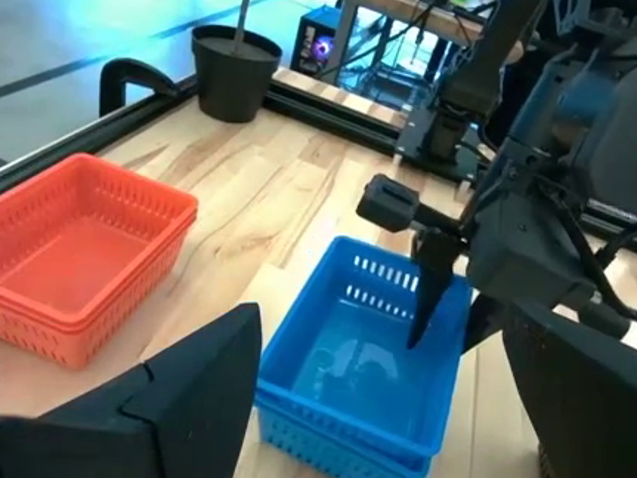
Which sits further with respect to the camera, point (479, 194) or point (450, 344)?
point (450, 344)

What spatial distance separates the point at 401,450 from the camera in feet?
0.86

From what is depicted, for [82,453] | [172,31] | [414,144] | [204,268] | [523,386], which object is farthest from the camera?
[172,31]

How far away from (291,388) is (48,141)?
2.06m

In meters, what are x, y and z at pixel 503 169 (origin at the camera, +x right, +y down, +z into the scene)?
(0.110, -0.041, 0.279)

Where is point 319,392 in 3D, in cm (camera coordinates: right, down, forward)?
(0.1, 11.3, 35.2)

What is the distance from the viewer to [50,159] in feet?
1.59

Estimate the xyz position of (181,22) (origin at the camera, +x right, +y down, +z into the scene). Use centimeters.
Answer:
(-99.8, -157.2, 351.8)

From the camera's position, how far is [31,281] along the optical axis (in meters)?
0.37

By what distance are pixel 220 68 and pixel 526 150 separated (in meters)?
0.46

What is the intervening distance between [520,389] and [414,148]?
2.110 feet

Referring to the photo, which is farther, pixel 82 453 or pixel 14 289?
pixel 14 289

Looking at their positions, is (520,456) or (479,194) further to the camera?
(520,456)

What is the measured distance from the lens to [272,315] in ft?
1.38

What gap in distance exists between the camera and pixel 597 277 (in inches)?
9.25

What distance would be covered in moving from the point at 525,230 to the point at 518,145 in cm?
5.8

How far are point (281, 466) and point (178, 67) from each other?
2.94 metres

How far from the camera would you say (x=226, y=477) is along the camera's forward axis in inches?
3.35

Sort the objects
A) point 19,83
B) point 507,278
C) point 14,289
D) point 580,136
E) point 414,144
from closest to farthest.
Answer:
1. point 580,136
2. point 507,278
3. point 14,289
4. point 414,144
5. point 19,83

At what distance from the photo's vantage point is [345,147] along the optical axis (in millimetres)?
710

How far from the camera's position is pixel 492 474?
1.156ft

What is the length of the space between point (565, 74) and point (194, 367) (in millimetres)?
267

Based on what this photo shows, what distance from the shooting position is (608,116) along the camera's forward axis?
191mm
